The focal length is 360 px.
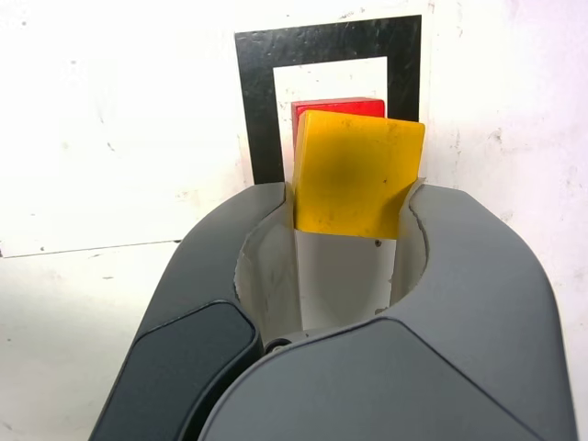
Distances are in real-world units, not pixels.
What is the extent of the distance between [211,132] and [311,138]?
9.9cm

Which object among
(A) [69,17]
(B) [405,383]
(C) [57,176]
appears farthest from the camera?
(C) [57,176]

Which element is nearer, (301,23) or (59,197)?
(301,23)

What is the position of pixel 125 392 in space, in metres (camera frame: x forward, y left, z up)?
(0.061, 0.028, -0.029)

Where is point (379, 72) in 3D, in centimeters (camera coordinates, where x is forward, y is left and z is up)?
(19.2, -4.8, 8.0)

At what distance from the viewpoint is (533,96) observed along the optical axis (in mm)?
200

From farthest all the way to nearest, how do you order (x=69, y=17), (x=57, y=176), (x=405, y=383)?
(x=57, y=176) > (x=69, y=17) > (x=405, y=383)

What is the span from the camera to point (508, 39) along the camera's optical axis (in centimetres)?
18.9

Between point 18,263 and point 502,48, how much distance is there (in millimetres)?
308

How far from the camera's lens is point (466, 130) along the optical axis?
20.6 centimetres

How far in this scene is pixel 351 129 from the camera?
0.114 m

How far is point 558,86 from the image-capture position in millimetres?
199

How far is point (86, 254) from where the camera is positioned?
0.221 metres

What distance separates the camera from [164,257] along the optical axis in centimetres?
22.4

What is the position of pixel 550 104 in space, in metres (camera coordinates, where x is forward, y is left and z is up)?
(0.203, -0.148, 0.067)

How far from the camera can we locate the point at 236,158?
20.4cm

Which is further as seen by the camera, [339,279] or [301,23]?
[339,279]

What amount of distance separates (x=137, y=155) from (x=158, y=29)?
66mm

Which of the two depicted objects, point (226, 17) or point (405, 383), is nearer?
point (405, 383)

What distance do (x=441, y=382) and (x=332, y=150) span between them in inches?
3.10

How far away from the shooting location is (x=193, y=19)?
7.02 inches

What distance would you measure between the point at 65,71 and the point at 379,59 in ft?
0.538
